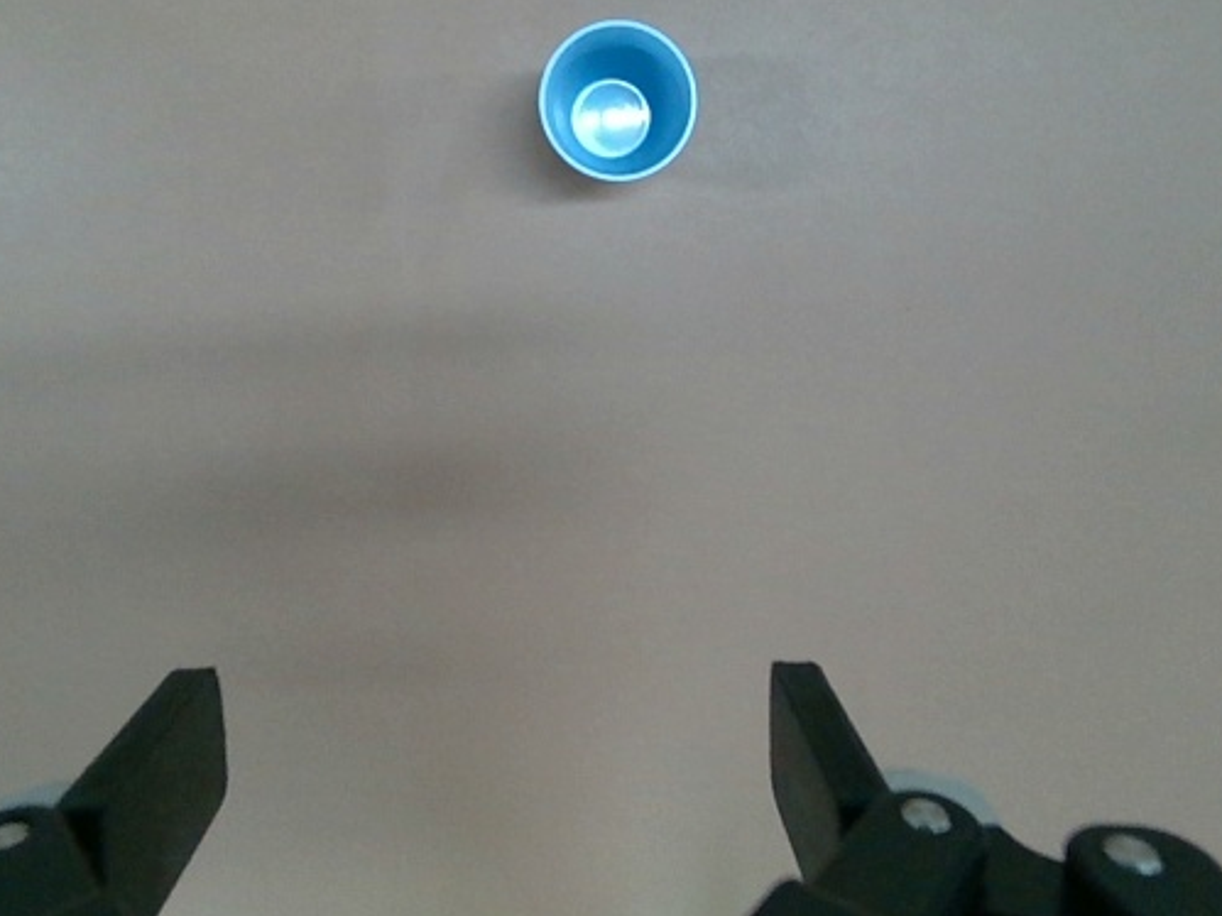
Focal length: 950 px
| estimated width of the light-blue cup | 3.4 in. |
